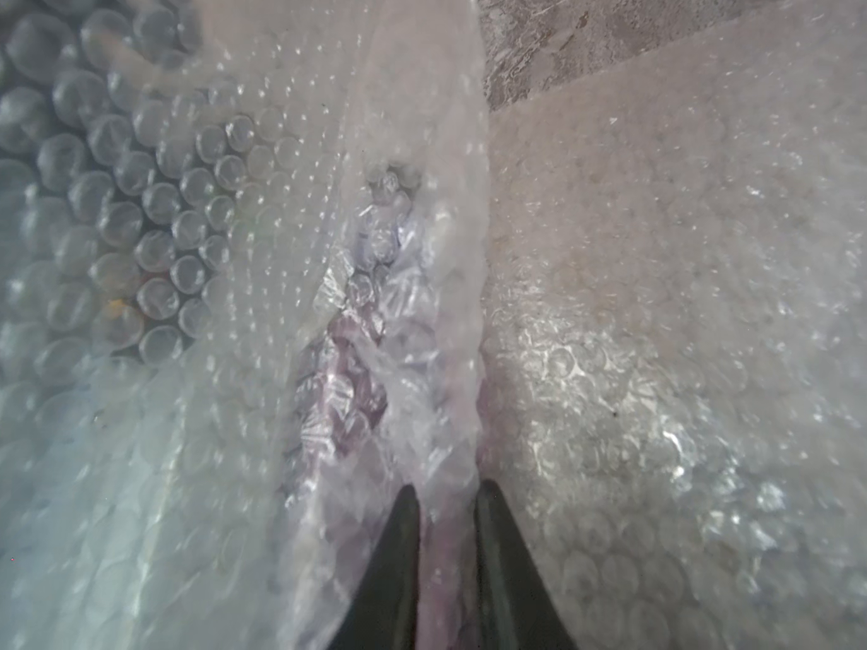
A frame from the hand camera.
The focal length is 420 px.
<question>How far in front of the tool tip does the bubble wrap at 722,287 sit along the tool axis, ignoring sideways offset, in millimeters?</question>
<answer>Something like 56 mm.</answer>
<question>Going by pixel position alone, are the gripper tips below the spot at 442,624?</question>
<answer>No.</answer>
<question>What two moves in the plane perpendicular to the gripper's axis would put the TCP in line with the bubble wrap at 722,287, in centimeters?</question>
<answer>Shift 8.5 cm to the right and 2.2 cm up.</answer>
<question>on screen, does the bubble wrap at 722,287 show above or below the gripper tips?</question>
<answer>The bubble wrap at 722,287 appears above the gripper tips in the camera image.</answer>
